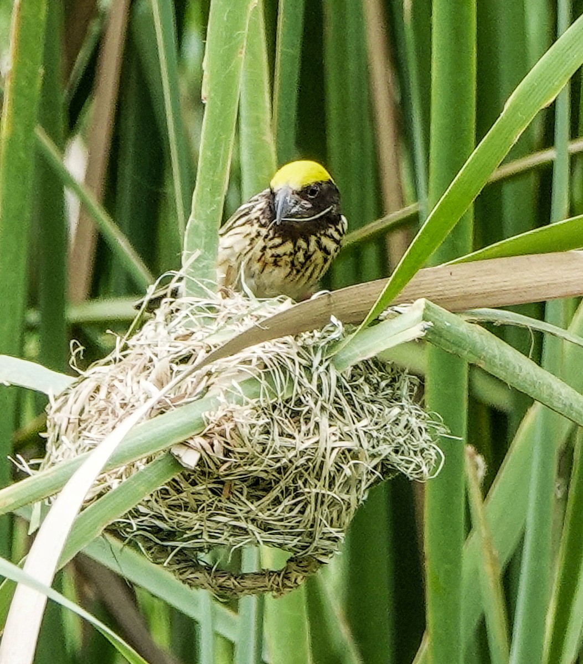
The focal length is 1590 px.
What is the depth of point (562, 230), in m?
0.280
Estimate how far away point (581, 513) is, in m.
0.339
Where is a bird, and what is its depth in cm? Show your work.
Position in the image: (282, 235)
Edges: (148, 309), (333, 183)
Apparent size = sqrt((333 - 148)^2 + (309 - 183)^2) = 224 px
Physical size: about 6.5 cm
Depth = focal length * physical size / apparent size = 1590 * 6.5 / 224 = 46.1 cm
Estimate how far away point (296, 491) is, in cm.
32.1
